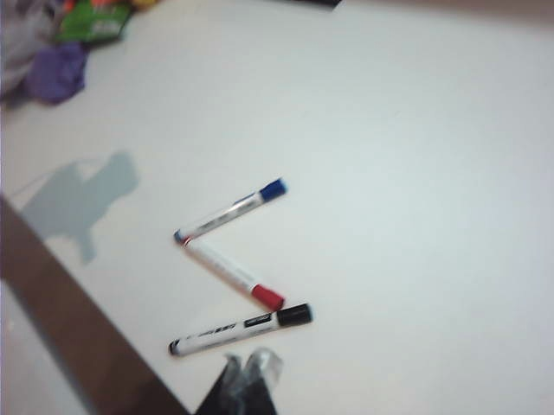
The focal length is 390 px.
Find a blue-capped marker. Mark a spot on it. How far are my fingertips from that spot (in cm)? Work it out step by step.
Where the fingertips would meet: pixel (245, 359), depth ≈ 9.6 cm
Blue-capped marker: pixel (275, 188), depth ≈ 45.8 cm
Forward = object depth − fingertip depth = 45.8 − 9.6 = 36.2 cm
Right of the fingertips ≈ 0.2 cm
Down from the fingertips ≈ -5.8 cm
Distance = √(forward² + right² + down²) = √(36.2² + 0.2² + (-5.8)²) = 36.7 cm
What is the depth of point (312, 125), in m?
0.518
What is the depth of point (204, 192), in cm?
50.5
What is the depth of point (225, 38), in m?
0.703
